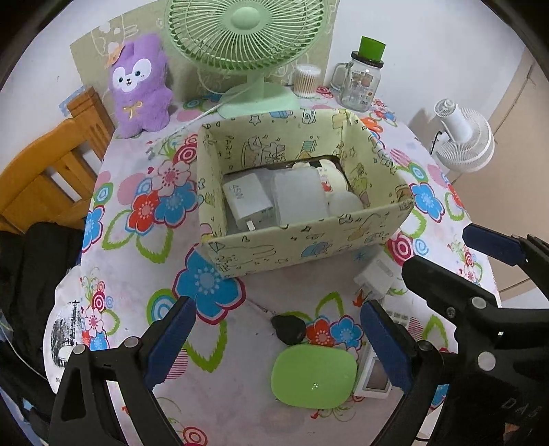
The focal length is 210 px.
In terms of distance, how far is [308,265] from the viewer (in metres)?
0.244

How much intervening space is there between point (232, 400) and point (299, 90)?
57.5cm

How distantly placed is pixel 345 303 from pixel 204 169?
8.10 inches

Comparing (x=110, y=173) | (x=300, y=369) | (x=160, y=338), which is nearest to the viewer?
(x=160, y=338)

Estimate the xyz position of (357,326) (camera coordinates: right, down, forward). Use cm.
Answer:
(9.3, 10.0, 21.6)

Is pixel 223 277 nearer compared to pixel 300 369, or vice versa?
pixel 300 369

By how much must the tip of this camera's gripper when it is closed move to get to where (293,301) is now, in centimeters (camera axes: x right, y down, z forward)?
(1.9, 3.3, 9.6)

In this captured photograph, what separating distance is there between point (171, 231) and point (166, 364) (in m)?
0.215

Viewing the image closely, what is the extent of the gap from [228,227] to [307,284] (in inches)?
4.39

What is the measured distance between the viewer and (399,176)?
0.184 metres

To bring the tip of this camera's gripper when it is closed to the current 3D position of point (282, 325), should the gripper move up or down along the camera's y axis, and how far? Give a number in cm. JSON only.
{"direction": "down", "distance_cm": 5.7}

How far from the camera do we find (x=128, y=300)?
0.691 feet

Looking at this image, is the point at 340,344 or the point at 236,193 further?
the point at 236,193

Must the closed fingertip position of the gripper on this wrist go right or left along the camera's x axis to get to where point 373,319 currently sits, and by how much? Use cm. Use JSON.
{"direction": "right", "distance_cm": 4.8}

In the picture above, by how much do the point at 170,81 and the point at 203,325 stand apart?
0.501m

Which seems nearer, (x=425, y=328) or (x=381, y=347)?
(x=381, y=347)

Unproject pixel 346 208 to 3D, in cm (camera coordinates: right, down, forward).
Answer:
(8.5, -3.8, 24.3)

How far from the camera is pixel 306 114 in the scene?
22.2 centimetres

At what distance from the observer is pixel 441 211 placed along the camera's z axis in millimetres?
296

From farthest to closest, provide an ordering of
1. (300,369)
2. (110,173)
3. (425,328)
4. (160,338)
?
(110,173) > (425,328) > (300,369) > (160,338)

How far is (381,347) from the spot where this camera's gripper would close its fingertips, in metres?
0.072

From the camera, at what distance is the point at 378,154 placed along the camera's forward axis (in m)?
0.205

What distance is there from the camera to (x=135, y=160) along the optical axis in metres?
0.308

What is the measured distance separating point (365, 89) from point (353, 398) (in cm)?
54.1

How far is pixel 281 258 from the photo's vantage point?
0.648 feet

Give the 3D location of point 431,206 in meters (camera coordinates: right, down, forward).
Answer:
(0.276, -0.058, 0.298)

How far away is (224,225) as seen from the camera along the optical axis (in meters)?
0.209
